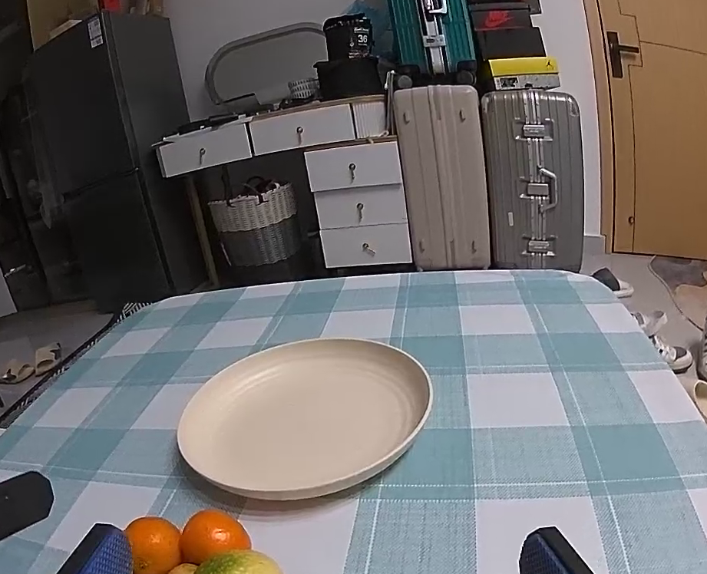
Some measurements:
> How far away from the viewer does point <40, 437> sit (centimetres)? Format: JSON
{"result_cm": 40.0}
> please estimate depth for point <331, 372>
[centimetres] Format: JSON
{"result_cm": 42.3}
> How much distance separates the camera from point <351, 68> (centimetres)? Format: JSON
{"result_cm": 167.6}
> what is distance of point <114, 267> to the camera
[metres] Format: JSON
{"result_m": 2.111}
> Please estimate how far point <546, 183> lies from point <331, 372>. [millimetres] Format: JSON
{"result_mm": 1419}
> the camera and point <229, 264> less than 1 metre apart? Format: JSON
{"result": false}
